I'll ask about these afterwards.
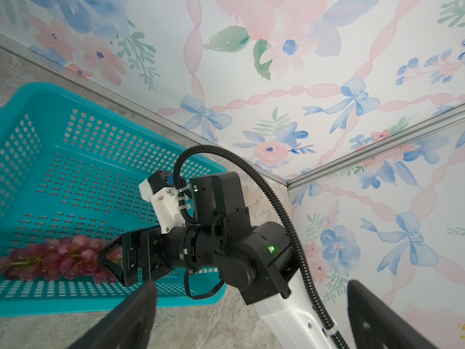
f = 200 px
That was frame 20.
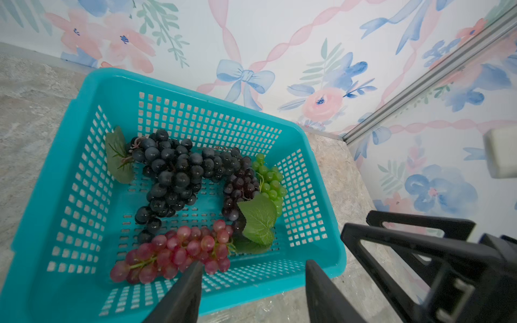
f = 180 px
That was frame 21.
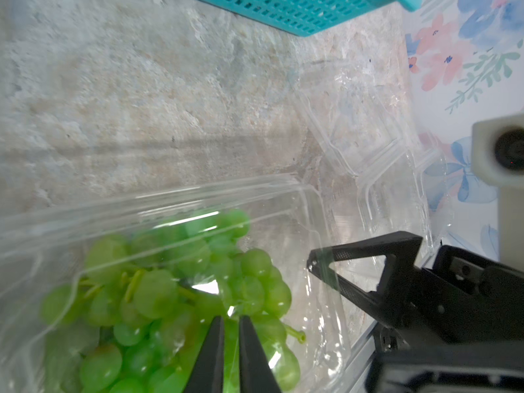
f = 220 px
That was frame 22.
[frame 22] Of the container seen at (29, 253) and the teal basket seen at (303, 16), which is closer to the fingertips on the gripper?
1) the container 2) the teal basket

1) the container

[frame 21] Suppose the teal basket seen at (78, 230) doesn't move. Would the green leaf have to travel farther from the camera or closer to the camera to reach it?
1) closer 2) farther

1) closer

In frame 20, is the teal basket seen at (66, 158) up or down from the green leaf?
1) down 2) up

1) down

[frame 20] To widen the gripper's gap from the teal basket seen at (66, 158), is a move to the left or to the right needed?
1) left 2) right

2) right

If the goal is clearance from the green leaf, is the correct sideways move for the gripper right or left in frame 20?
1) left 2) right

2) right

